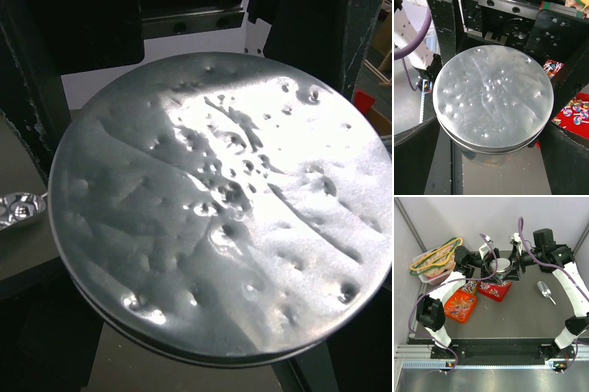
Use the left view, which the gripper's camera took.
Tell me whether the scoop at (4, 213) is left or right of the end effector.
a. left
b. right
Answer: a.
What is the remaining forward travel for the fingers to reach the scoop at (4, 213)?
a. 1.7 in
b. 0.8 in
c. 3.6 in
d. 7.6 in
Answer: d.
